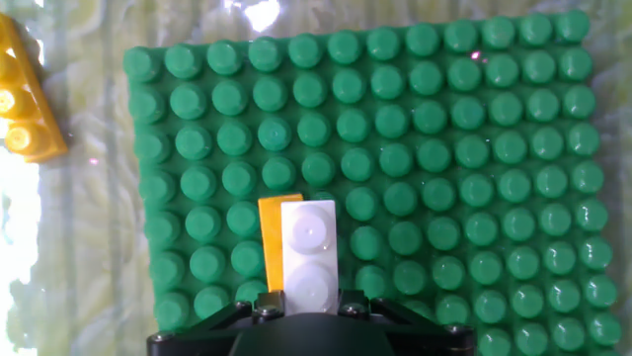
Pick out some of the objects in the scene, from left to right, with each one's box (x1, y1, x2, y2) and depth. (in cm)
- orange toy brick: [0, 14, 67, 162]; 36.2 cm
- green building baseplate: [123, 11, 621, 356]; 36.7 cm
- orange toy brick: [258, 194, 303, 292]; 31.1 cm

